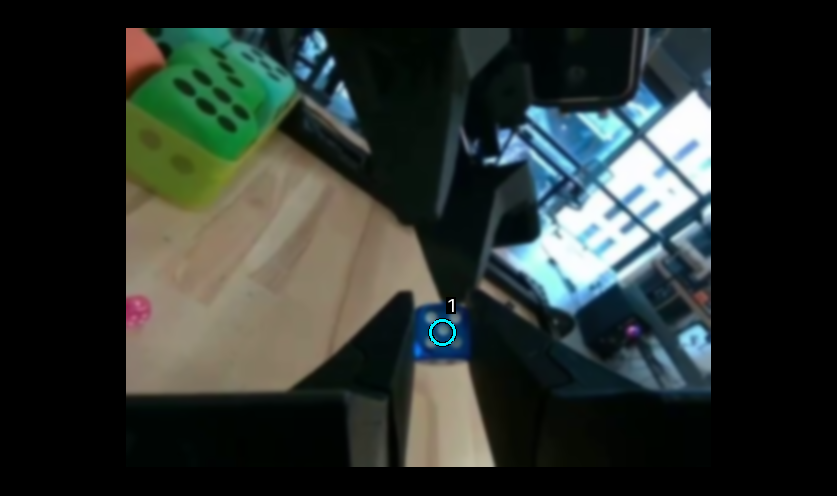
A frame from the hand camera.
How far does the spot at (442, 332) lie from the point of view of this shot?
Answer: About 96 millimetres.
